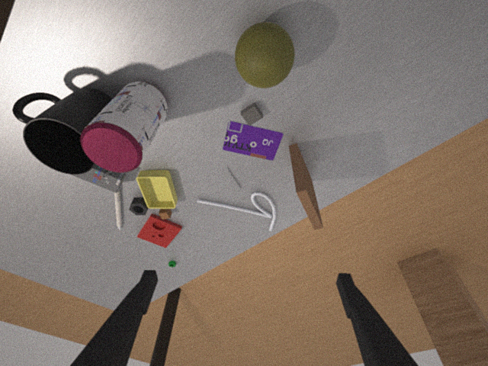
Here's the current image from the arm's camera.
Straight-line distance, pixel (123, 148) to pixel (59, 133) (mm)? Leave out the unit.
152
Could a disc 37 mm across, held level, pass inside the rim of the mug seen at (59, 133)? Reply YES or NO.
YES
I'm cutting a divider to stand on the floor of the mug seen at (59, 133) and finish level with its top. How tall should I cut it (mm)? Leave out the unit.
90
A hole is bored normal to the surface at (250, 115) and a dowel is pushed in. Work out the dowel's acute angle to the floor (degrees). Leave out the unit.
90
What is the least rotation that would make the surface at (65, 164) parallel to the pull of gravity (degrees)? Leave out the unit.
1
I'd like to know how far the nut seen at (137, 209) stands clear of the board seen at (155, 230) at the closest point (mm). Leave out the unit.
13
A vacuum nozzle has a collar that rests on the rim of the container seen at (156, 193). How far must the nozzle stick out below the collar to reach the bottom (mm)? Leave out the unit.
17
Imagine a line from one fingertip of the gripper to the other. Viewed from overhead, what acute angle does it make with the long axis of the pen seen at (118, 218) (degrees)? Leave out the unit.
75
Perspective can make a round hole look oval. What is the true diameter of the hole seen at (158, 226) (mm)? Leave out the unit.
27
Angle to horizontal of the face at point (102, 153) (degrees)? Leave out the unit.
0
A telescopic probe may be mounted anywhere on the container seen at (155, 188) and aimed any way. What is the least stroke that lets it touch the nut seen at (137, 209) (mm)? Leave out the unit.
6
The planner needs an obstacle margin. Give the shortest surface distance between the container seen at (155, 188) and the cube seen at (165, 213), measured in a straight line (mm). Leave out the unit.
13
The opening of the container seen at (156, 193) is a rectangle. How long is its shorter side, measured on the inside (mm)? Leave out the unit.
49
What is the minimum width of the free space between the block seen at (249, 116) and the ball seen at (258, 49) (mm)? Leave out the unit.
40
